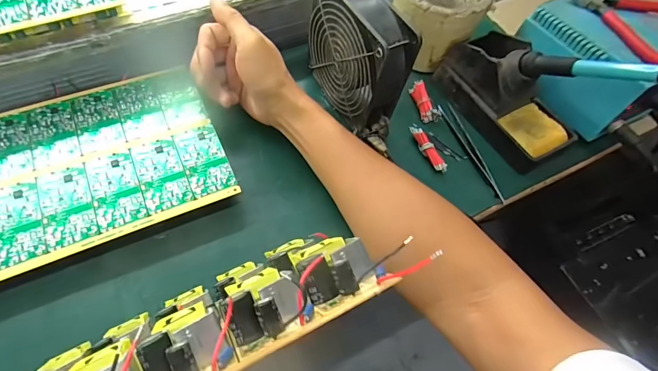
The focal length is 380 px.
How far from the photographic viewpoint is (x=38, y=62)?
1.063 ft

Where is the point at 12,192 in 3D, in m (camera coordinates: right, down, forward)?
(-0.275, 0.006, 0.306)

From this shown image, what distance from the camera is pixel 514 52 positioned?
401 millimetres

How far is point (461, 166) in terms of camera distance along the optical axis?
16.38 inches

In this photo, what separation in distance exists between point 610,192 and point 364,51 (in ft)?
3.94

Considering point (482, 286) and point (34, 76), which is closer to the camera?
point (482, 286)

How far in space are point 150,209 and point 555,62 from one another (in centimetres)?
38.9

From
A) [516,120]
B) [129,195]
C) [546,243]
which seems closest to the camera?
[129,195]

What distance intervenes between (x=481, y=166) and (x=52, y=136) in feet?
1.40

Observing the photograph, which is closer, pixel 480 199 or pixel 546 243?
pixel 480 199

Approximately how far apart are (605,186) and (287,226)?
4.019 ft

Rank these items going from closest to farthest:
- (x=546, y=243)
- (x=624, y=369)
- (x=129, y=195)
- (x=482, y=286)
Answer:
(x=624, y=369) → (x=482, y=286) → (x=129, y=195) → (x=546, y=243)

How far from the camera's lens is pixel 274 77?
34.0cm

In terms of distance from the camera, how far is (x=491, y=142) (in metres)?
0.43

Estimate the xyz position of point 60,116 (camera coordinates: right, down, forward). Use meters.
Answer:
(-0.266, -0.068, 0.352)

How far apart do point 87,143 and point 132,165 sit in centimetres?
5.3

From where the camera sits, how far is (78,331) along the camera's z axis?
28.7 centimetres

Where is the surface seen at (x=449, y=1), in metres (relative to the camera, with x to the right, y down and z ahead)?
(0.146, -0.228, 0.483)

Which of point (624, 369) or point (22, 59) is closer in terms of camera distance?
point (624, 369)

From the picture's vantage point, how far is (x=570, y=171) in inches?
17.26

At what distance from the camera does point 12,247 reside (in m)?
0.29

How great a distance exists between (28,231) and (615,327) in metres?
1.09

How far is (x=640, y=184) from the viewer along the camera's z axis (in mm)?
1143
